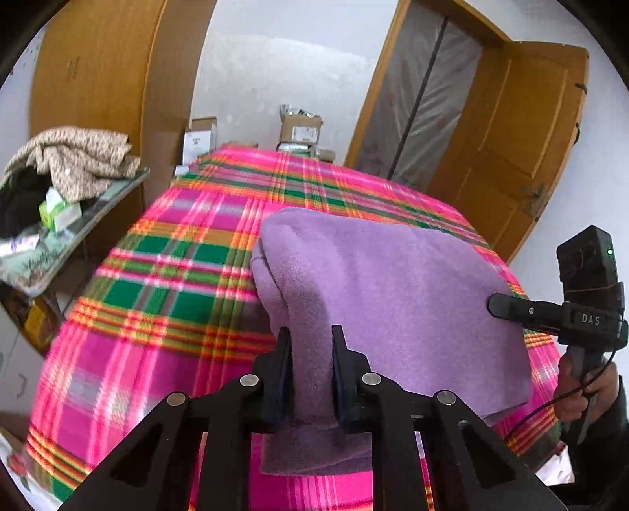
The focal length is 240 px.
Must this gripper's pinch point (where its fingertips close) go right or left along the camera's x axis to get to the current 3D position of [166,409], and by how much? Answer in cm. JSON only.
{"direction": "left", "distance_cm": 4.5}

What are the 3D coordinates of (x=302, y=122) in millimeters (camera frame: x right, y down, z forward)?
(-55, -760, 1077)

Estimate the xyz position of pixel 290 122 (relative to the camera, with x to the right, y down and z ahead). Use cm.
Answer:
(-11.5, -75.3, 107.1)

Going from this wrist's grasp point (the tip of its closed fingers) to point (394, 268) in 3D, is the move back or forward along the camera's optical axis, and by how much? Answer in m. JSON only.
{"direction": "forward", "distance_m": 0.035}

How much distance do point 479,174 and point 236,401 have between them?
169.5cm

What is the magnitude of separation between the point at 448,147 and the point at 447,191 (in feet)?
1.316

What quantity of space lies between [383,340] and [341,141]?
1388 mm

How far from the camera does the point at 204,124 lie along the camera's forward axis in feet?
3.488

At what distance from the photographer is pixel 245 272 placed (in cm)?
25.1

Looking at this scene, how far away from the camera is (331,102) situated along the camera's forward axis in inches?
43.63

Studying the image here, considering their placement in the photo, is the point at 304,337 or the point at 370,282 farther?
the point at 370,282

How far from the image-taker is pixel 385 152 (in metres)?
1.587

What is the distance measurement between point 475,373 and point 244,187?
41.4cm

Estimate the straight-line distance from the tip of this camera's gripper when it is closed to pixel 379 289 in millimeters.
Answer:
53

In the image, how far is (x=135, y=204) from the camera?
803 millimetres

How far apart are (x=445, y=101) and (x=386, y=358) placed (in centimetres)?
200.3

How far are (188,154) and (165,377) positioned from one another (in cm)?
129.0

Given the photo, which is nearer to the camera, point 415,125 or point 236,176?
point 236,176

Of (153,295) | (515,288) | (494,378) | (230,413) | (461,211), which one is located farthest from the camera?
(461,211)

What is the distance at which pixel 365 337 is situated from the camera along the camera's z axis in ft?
0.427

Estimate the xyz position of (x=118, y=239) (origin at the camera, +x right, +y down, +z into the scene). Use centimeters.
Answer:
(-95.5, -15.2, 90.2)

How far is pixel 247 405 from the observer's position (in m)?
0.067

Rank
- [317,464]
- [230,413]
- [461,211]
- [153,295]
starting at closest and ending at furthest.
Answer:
[230,413]
[317,464]
[153,295]
[461,211]

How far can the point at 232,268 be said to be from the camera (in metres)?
0.249

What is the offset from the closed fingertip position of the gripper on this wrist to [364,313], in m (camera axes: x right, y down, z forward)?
(0.030, -0.010, 0.009)

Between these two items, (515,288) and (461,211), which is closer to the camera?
(515,288)

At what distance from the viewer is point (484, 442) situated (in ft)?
0.136
